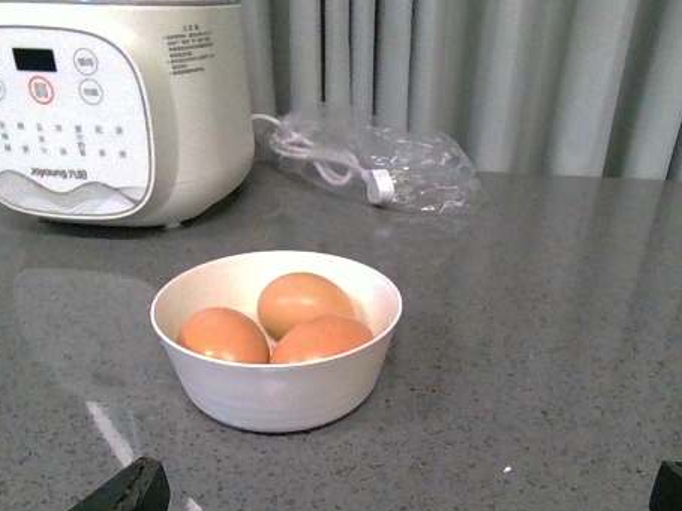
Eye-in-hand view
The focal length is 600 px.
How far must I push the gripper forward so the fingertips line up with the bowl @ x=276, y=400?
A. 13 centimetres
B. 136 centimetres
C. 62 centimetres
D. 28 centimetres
A
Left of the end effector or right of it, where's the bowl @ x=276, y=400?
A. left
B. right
A
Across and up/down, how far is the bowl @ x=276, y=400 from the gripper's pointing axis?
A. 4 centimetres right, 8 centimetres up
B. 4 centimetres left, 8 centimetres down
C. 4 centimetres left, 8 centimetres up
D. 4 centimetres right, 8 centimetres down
B
